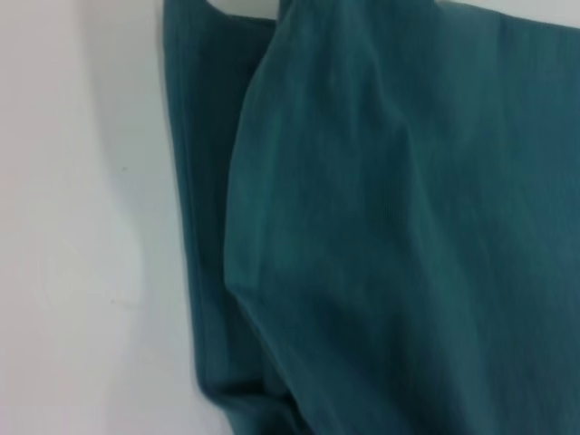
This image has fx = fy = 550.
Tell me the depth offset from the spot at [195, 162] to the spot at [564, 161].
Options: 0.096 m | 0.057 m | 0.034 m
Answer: 0.096 m
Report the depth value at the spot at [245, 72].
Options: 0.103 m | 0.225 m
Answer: 0.225 m
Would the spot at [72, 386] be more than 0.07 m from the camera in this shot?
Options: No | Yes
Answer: Yes
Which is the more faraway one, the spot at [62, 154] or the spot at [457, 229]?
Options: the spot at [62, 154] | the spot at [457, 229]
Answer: the spot at [457, 229]
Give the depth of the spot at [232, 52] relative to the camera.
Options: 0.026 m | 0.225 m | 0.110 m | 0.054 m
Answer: 0.225 m
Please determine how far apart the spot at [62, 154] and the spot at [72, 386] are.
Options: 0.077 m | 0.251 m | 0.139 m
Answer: 0.077 m
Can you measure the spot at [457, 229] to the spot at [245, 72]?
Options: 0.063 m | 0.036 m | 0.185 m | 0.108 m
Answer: 0.108 m
